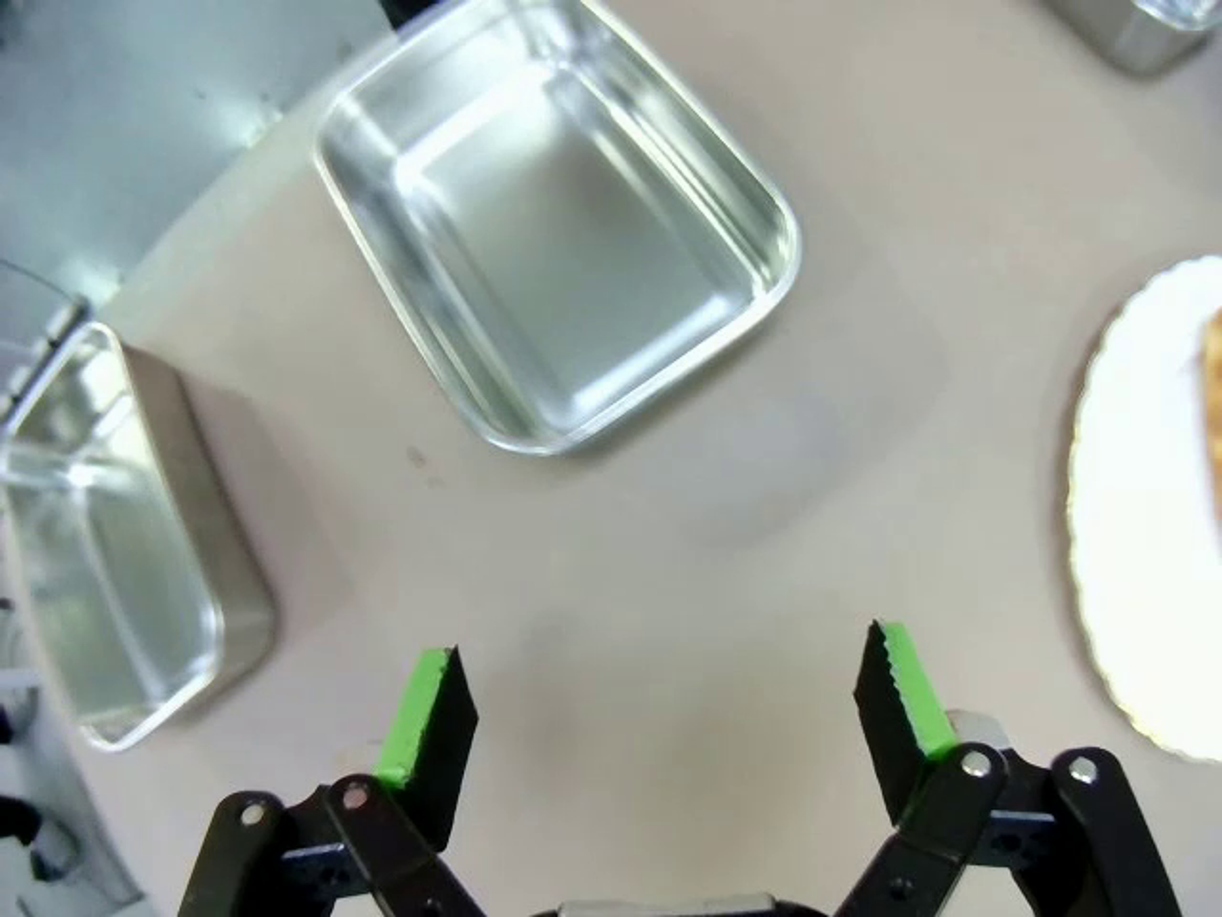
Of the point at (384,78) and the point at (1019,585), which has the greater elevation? The point at (384,78).
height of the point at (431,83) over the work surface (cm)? 3.0 centimeters.
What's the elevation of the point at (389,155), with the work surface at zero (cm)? 1.8 centimeters.
